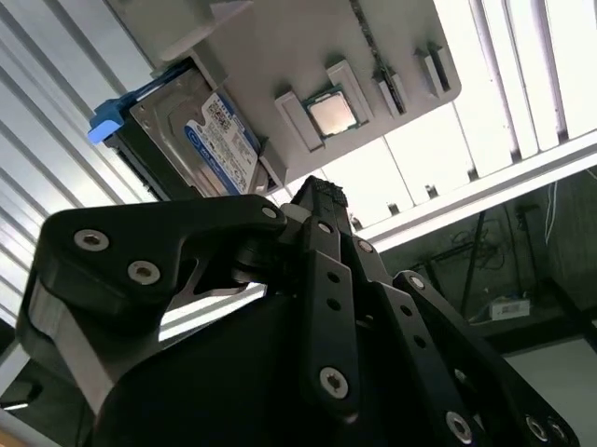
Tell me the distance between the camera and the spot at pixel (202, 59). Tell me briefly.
Close to 265 mm.

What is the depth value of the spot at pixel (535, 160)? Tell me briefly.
Roughly 338 mm from the viewpoint.

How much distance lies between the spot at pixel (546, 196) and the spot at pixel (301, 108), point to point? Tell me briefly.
Somewhere around 1295 mm.

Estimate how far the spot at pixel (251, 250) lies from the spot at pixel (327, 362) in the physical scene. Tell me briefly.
46 mm

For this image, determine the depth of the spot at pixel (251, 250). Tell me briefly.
106 mm, roughly.

